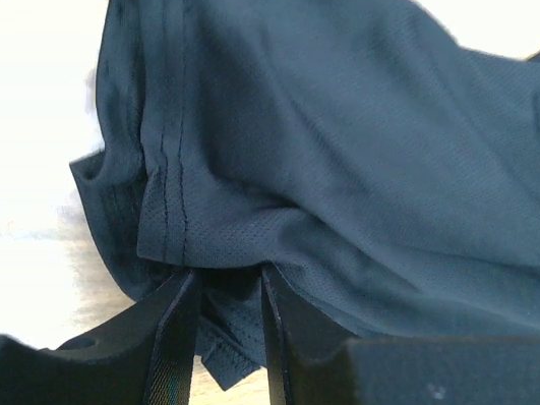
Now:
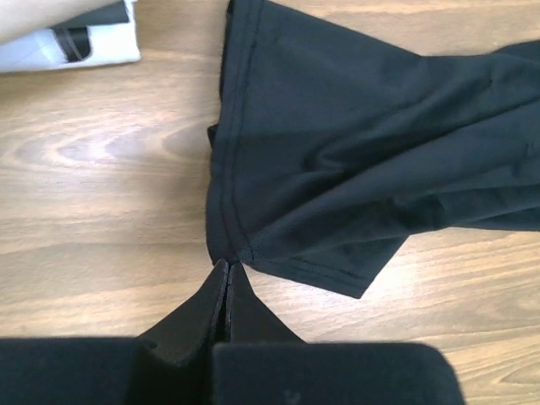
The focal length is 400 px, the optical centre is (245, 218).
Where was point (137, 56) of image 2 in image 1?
out of view
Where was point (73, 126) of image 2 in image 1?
out of view
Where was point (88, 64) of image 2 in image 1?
out of view
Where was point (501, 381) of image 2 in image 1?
out of view
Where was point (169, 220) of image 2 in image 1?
out of view
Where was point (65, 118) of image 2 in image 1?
out of view
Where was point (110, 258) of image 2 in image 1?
out of view
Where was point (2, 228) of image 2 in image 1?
out of view
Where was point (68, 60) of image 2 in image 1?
out of view
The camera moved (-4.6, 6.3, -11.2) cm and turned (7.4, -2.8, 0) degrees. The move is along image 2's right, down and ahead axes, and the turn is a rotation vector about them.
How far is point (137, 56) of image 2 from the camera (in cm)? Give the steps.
Match in image 1: out of view, so can't triangulate
Estimated depth ≈ 23.2 cm
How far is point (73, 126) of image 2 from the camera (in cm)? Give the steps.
Match in image 1: out of view, so can't triangulate
Estimated depth ≈ 23.8 cm
